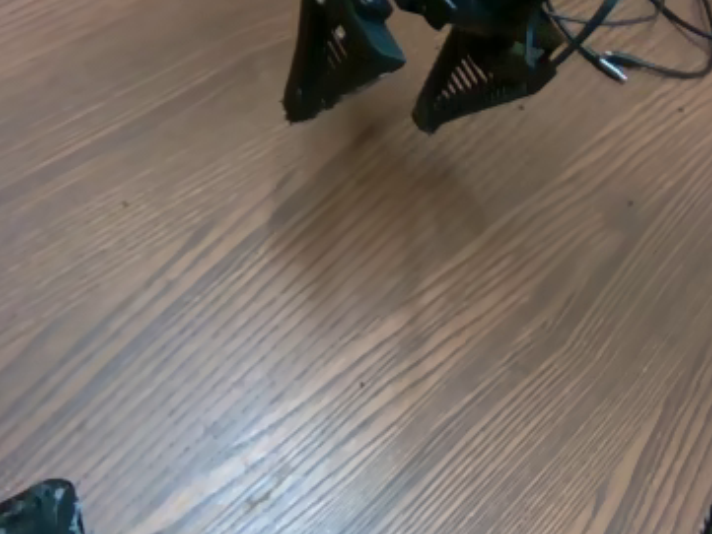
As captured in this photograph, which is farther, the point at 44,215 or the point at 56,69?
the point at 56,69

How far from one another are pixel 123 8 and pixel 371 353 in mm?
328

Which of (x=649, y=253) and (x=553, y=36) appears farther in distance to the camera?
(x=649, y=253)

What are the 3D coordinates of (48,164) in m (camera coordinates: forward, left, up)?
(0.419, 0.192, 0.064)

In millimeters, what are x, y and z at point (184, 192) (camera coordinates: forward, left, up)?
(424, 109, 48)

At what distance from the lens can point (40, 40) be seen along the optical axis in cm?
47.1

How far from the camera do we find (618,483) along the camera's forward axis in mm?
364

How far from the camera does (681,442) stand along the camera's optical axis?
0.38m

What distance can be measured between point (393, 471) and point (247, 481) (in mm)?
78

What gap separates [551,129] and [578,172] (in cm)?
4.5

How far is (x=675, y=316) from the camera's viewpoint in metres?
0.43

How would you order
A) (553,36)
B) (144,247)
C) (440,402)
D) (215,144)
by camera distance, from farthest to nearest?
1. (215,144)
2. (144,247)
3. (440,402)
4. (553,36)

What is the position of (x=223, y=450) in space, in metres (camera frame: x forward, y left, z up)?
(0.343, 0.070, -0.098)

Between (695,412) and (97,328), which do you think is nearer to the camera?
(97,328)

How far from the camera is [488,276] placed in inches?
16.74

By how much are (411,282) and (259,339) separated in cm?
10.4

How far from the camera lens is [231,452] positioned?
0.34 m

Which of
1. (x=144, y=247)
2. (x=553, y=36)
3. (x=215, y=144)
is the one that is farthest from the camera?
(x=215, y=144)

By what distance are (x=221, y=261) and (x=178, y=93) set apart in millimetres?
141

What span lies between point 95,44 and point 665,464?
18.85 inches

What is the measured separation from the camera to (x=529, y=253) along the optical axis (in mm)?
441

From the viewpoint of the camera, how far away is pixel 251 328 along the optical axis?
0.38 metres

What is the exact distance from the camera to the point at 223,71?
483 mm
